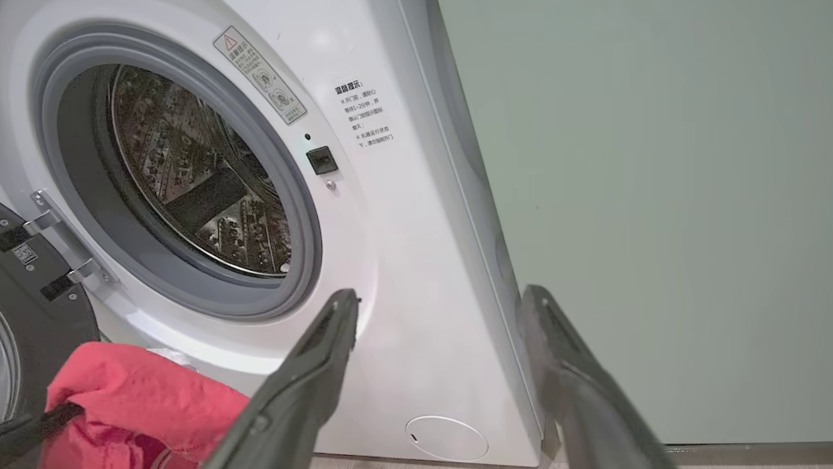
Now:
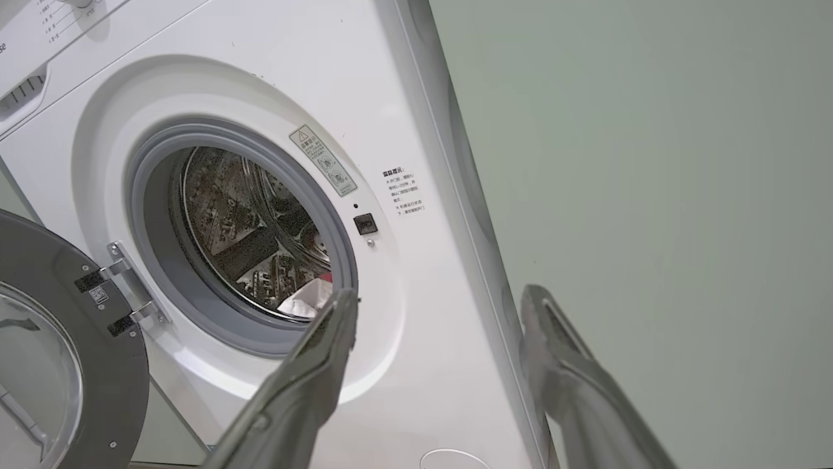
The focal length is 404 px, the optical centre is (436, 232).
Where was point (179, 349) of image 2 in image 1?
[132, 311]
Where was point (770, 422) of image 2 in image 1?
[806, 391]
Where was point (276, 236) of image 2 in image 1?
[243, 178]
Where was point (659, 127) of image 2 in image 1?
[717, 14]
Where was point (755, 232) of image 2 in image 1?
[829, 165]
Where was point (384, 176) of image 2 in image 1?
[337, 93]
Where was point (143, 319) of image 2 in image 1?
[85, 279]
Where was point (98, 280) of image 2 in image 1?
[23, 236]
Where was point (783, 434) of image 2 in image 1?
[818, 404]
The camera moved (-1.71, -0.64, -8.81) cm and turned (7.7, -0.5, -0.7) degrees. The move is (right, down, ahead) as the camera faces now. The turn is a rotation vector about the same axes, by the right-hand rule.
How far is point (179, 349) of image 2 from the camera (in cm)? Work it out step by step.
Match in image 1: (132, 311)
Lens distortion: small
With the camera's turn undone = (132, 311) rotated by (-7.7, 0.5, 0.7) degrees = (125, 365)
Parallax in x = 125 − 179 = -54 px
Pixels from centre = 125 − 436 = -311 px
Depth = (focal length × move right − pixels from centre × move ahead) / parallax = (404 × (-1.71) − (-311) × (-8.81)) / (-54) = (-690.84 − 2739.91) / (-54) = -3430.75 / (-54) = 63.5 cm
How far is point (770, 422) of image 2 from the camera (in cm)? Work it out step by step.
Match in image 1: (806, 391)
Lens distortion: too large to triangulate
Estimated depth ≈ 42.5 cm
